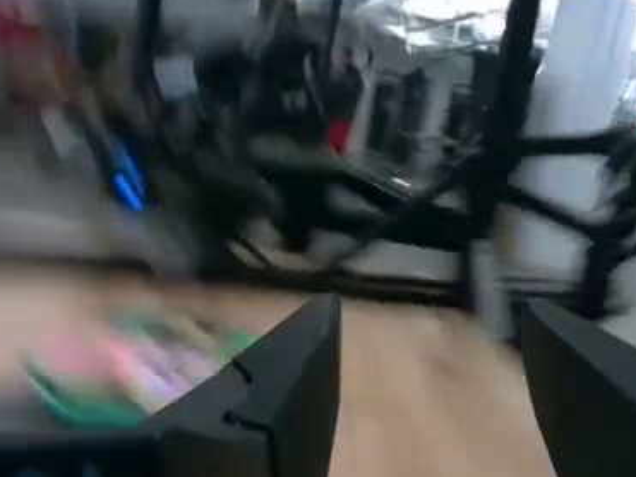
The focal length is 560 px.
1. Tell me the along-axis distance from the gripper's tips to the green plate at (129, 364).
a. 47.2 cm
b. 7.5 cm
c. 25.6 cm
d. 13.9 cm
c. 25.6 cm
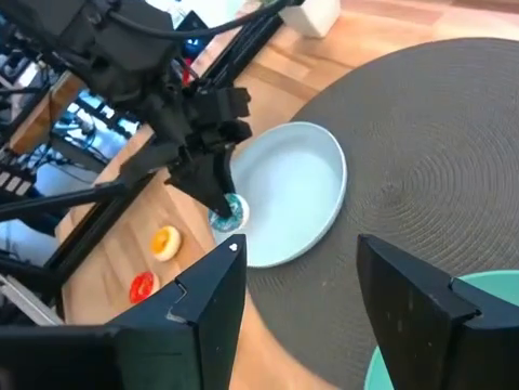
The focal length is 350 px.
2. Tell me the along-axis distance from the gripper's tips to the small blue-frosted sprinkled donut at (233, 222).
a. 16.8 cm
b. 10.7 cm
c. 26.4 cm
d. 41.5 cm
c. 26.4 cm
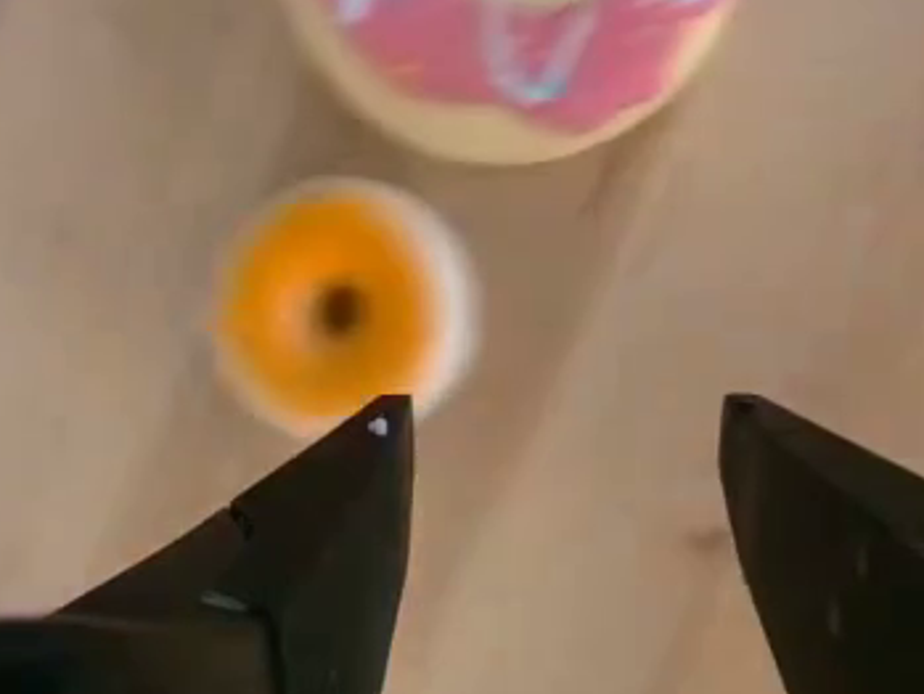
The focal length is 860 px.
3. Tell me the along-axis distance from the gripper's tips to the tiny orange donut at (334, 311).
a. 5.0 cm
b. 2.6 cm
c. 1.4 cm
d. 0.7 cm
a. 5.0 cm
